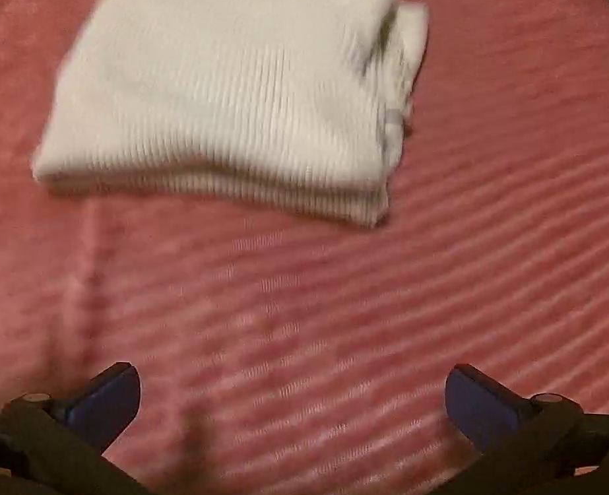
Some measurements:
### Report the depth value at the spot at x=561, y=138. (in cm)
Estimated at 25.9cm.

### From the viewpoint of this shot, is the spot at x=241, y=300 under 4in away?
no

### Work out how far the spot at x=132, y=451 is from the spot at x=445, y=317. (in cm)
About 14.2cm, straight-line.

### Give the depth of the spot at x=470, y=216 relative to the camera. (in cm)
Its depth is about 23.5cm.

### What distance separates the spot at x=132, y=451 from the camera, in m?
Depth: 0.174m.

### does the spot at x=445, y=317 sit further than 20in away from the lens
no

